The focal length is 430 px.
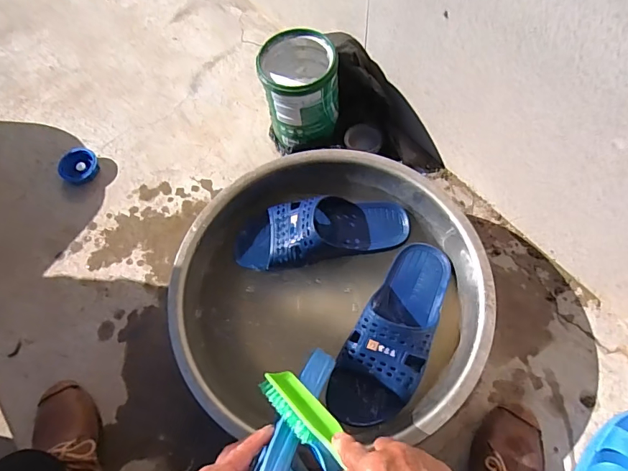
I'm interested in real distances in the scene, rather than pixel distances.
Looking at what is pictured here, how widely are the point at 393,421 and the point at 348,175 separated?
349 millimetres

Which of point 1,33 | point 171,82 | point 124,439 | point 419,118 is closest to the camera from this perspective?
point 124,439

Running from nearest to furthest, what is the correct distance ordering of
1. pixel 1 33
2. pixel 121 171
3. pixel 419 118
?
pixel 419 118, pixel 121 171, pixel 1 33

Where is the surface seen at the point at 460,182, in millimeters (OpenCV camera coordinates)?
(254, -92, 738)

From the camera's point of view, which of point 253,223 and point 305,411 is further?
point 253,223

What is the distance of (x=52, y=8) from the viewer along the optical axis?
1.037 meters

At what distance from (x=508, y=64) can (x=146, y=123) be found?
2.209ft

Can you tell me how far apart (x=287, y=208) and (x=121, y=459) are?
425 millimetres

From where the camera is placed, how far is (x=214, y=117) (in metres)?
0.852

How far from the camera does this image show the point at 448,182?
0.743m

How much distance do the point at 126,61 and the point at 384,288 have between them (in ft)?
2.514

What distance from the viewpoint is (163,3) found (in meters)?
0.994

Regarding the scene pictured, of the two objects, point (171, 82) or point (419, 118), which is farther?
point (171, 82)

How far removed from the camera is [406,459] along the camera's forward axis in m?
0.300

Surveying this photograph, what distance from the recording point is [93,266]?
736 millimetres

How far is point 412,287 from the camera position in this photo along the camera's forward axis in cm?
59.2

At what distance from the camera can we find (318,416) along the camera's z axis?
15.51 inches

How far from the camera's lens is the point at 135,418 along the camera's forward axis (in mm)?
625

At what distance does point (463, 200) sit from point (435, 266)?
0.187 m

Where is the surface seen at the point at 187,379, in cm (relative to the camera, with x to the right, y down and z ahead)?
(-15.5, 17.6, 51.8)

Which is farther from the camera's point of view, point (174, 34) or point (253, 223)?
point (174, 34)

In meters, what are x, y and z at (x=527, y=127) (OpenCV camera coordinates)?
(0.273, -0.139, 0.546)

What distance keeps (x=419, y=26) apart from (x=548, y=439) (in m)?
0.597
